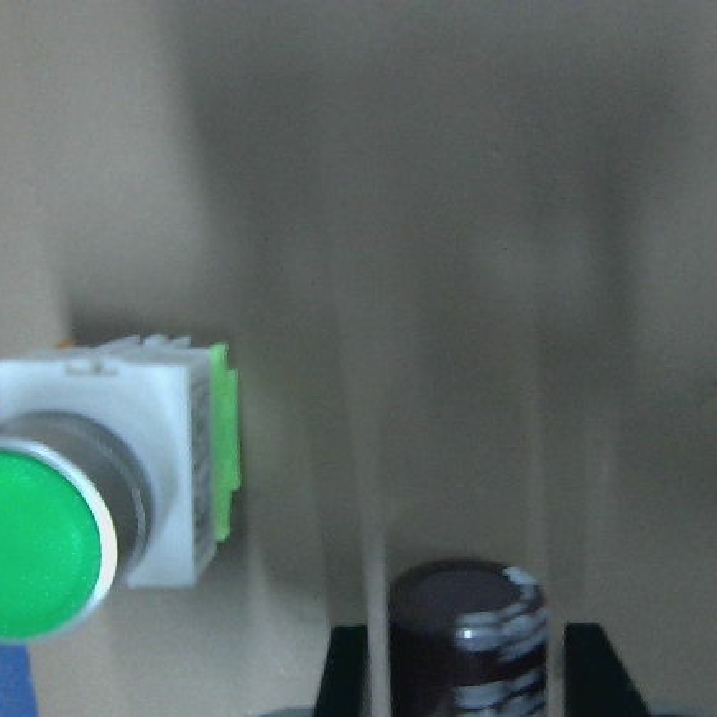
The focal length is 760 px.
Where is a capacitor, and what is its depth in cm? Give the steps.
Position in the image: (469, 617)
Edges: (390, 674), (545, 674)
Span in pixels = 545 - 390 = 155 px
Physical span ≈ 2.9 cm
Depth = focal length × physical span / span in pixels = 760 × 2.9 / 155 = 14.2 cm
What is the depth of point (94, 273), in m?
0.14
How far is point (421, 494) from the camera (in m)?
0.15
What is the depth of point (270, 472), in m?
0.15
